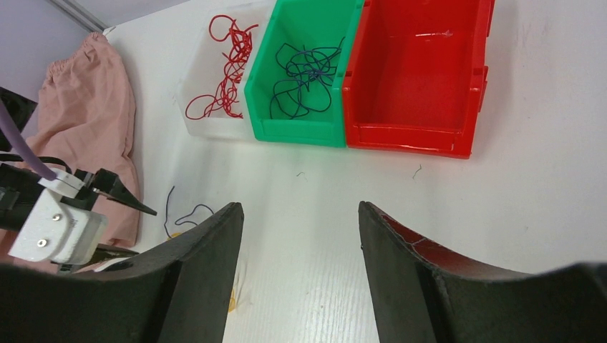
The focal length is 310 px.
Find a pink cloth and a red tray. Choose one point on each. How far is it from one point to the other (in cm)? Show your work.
Pink cloth: pixel (87, 99), depth ≈ 62.9 cm
Red tray: pixel (416, 73), depth ≈ 36.2 cm
Difference in the image plane ≈ 57.4 cm
Depth difference = 62.9 - 36.2 = 26.7 cm
Distance = √(difference in the image plane² + depth difference²) = √(57.4² + 26.7²) = 63.3 cm
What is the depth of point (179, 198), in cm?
45.1
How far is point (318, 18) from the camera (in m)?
0.39
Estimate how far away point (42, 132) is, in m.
0.60
